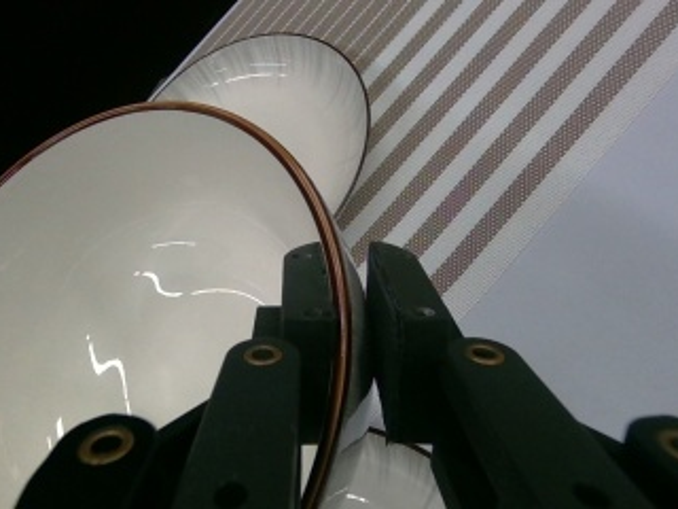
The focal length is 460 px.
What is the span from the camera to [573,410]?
20.1 centimetres

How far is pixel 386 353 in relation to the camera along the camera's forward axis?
82 millimetres

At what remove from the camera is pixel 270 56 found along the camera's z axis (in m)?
0.31

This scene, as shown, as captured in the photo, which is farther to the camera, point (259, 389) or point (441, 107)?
point (441, 107)

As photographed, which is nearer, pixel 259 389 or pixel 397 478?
pixel 259 389

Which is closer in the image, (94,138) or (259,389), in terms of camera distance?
(259,389)

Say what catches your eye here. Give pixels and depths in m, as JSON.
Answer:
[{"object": "bowl", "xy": [102, 308], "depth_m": 0.174}]

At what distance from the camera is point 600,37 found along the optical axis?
258 millimetres

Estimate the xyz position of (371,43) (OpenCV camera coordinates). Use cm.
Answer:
(2.2, -14.2, 31.1)

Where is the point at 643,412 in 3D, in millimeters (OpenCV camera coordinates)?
(122, 64, 193)

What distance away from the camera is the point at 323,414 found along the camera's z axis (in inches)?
2.94

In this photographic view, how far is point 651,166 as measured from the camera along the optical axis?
22.6 cm

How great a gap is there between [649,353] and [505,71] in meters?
0.17

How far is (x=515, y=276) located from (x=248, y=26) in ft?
0.93

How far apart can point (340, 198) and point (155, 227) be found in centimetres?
11.0

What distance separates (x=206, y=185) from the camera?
15.7cm

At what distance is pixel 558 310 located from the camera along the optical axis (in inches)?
8.51

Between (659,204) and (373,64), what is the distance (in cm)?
18.1
